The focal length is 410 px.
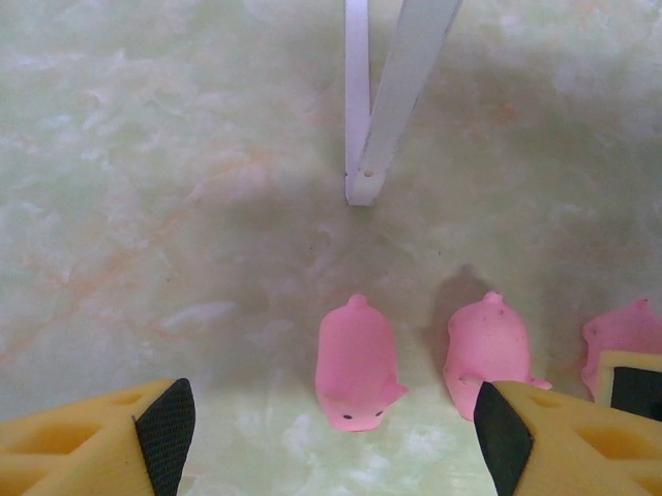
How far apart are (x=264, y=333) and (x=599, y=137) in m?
0.193

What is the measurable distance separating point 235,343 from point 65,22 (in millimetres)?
176

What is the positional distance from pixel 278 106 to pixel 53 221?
0.111 metres

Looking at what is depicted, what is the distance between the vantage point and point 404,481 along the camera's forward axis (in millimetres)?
157

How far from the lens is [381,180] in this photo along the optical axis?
0.511 feet

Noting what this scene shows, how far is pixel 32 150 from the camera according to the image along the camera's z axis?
177 mm

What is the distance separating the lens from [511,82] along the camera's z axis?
0.210 m

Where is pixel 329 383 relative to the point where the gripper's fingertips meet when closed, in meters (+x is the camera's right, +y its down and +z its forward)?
(-0.002, 0.018, 0.046)

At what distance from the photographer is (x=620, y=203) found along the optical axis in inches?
7.80

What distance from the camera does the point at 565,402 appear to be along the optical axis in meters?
0.076

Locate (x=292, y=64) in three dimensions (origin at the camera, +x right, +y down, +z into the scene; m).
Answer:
(-0.019, -0.091, 0.201)

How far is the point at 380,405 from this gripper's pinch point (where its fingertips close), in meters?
0.054

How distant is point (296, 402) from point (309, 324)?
3.1cm

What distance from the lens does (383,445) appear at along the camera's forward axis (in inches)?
6.29

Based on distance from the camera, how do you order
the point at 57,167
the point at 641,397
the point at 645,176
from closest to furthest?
the point at 641,397
the point at 57,167
the point at 645,176

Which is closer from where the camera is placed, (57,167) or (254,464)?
(254,464)

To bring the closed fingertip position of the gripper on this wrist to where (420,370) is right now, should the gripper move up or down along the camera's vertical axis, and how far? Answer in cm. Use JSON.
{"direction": "down", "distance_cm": 2.1}

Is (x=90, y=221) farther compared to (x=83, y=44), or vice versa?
(x=83, y=44)

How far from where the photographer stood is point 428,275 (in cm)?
18.0

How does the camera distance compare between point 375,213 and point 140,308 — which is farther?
point 375,213

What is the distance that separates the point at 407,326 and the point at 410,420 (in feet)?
0.123

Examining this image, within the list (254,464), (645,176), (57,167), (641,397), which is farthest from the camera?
(645,176)

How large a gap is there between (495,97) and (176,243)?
0.563ft

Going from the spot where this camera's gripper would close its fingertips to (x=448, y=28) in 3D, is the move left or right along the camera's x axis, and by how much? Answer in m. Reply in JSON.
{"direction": "right", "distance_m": 0.024}

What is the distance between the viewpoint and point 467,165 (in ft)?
0.641

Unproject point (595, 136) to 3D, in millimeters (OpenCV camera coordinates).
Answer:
(136, -57, 207)

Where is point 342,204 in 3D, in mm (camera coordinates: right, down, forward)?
(5, -20, 184)
